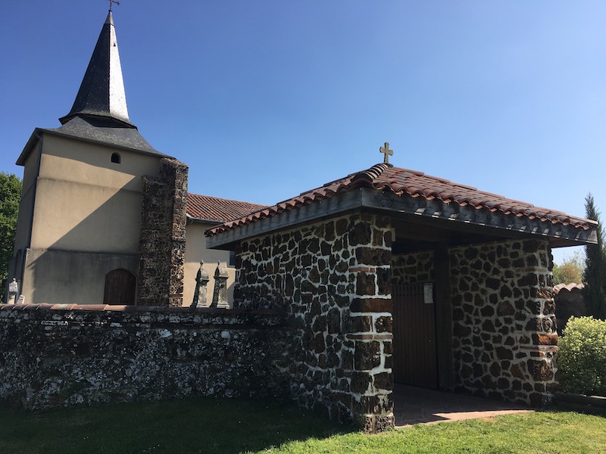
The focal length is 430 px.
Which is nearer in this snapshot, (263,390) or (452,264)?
(263,390)

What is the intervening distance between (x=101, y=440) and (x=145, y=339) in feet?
5.97

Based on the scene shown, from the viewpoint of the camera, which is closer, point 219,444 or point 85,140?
point 219,444

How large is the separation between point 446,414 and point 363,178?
402cm

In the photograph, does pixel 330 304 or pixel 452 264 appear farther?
pixel 452 264

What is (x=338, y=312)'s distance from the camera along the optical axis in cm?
626

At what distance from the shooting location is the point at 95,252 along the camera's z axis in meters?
16.4

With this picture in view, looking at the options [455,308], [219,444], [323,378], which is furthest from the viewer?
[455,308]

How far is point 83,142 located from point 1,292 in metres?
17.2

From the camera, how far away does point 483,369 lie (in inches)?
326

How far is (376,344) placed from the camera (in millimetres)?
5781

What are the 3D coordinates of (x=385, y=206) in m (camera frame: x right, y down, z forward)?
(1.05, -0.26, 5.54)

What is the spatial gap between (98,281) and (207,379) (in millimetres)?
11005

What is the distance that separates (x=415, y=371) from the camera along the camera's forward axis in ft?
30.7

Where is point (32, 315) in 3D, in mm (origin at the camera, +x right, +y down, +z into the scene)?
(-4305, 1415, 6906)

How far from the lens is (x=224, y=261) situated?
1908cm

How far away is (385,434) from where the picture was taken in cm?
547

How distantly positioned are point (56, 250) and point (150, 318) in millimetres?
10680

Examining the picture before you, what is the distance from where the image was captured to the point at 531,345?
756 cm

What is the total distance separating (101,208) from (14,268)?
3.85 meters

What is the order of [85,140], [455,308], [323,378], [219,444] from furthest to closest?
[85,140] > [455,308] > [323,378] > [219,444]

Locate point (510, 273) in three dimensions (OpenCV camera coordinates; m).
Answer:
(3.86, 0.86, 8.05)

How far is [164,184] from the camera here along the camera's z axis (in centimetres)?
1823
